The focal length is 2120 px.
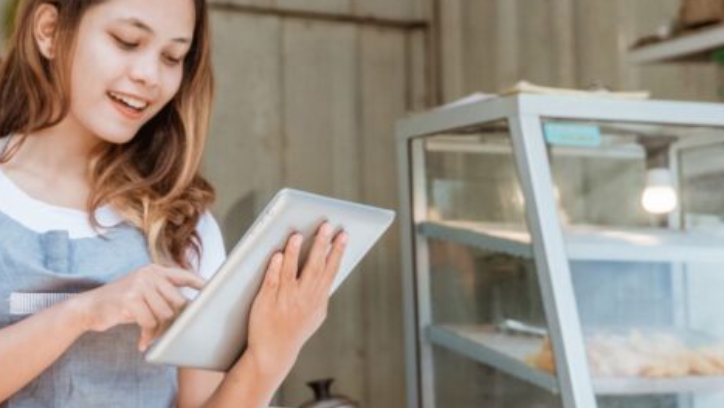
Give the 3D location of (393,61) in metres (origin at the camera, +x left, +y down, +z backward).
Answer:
(-0.13, -0.62, -9.17)

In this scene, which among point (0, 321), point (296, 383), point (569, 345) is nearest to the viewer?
point (0, 321)

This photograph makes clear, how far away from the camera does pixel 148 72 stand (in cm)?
231

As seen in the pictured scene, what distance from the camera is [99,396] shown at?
89.6 inches

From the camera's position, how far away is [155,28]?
2317 mm

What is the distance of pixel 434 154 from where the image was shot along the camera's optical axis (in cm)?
592

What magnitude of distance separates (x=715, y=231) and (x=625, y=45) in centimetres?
254

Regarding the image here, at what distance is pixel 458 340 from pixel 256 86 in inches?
125

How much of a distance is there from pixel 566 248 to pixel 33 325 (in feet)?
11.3

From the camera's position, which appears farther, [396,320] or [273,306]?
[396,320]

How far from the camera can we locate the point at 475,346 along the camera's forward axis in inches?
225

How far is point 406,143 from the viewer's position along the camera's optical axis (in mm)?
5983

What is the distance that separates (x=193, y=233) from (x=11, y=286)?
25 cm

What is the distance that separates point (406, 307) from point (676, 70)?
2568 millimetres

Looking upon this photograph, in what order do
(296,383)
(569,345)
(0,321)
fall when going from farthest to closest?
(296,383), (569,345), (0,321)

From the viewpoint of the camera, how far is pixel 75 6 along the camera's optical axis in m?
2.32

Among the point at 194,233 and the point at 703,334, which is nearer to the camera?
the point at 194,233

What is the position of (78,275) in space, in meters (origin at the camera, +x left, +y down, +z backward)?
(0.31, 0.08, -2.29)

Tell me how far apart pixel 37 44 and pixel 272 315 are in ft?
1.34

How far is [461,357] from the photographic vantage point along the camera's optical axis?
5.87 meters

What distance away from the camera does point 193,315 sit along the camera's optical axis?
2190 mm

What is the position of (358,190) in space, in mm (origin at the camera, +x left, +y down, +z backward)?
(13, -59, -8959)

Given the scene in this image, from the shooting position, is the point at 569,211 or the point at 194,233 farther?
the point at 569,211
